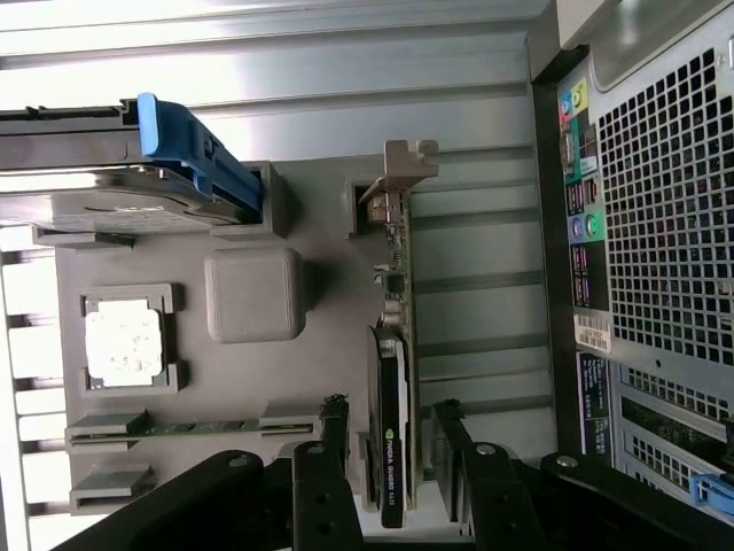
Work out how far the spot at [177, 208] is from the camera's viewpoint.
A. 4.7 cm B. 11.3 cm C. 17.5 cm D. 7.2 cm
C.
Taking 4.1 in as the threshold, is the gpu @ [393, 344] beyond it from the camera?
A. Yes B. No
A.
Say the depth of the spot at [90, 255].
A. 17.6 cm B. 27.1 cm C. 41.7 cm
B.
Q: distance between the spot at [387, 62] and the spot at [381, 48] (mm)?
9 mm
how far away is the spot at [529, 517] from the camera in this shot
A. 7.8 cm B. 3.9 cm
A.
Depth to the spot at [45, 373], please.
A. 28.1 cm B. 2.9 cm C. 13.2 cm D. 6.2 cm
A.
